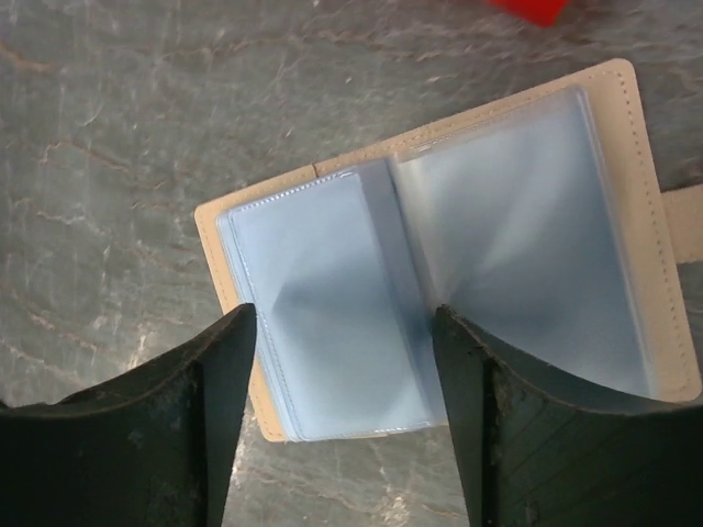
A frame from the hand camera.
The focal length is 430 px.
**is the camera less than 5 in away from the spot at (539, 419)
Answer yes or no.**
yes

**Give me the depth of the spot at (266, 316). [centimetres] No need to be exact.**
16 cm from the camera.

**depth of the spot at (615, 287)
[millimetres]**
128 mm from the camera.

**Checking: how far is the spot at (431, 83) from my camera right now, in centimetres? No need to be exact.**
Depth: 14 cm.

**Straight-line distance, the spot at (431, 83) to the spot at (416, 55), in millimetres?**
Straight line: 11 mm.

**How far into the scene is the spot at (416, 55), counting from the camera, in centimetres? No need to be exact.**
Depth: 14 cm.

